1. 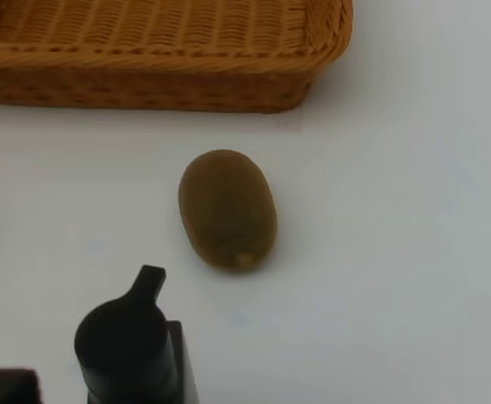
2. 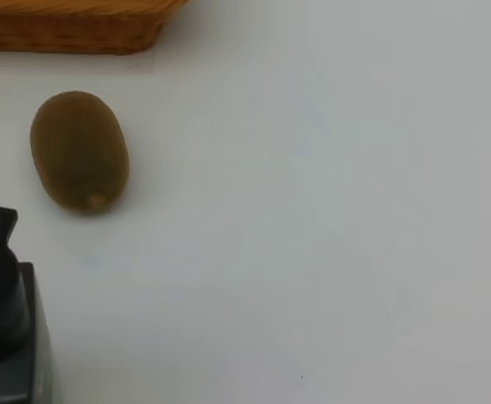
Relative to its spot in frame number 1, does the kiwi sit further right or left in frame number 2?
Left
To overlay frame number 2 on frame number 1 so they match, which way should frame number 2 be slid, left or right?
Right
